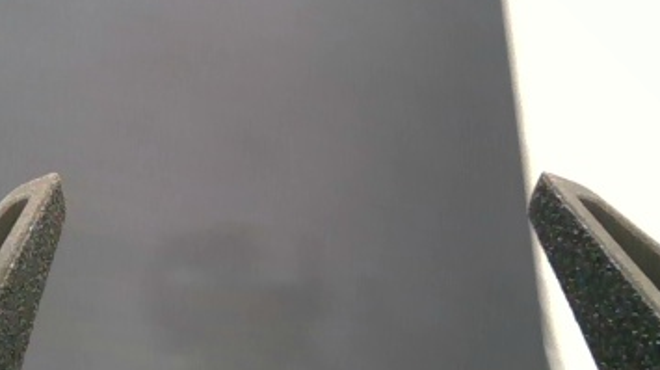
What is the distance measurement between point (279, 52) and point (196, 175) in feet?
0.526

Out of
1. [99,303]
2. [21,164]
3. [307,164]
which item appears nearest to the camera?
[99,303]

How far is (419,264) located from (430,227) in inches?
1.47

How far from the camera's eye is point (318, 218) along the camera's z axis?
0.499m

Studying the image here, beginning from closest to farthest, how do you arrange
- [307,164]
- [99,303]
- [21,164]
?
1. [99,303]
2. [21,164]
3. [307,164]

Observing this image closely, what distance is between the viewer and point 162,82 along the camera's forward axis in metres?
0.526

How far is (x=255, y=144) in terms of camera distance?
520mm

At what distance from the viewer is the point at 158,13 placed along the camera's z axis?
1.855 ft

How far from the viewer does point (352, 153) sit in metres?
0.541

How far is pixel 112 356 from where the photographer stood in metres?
0.399

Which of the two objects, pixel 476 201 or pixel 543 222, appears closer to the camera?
pixel 543 222

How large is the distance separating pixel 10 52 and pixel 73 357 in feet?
0.917

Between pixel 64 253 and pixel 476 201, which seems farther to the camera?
pixel 476 201

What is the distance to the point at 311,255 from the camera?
48.0 centimetres

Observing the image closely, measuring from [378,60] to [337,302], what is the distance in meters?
0.256

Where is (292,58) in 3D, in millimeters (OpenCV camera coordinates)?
(-37, -119, 579)

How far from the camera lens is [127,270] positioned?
17.00 inches

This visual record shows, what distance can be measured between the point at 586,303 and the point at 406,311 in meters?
0.375

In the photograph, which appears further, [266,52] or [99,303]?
[266,52]

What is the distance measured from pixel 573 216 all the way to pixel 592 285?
13 mm

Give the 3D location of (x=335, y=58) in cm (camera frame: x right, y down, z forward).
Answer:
(0.3, -12.0, 59.3)

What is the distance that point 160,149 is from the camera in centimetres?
49.2

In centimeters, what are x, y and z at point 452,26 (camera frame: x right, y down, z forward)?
(12.3, -16.2, 65.7)
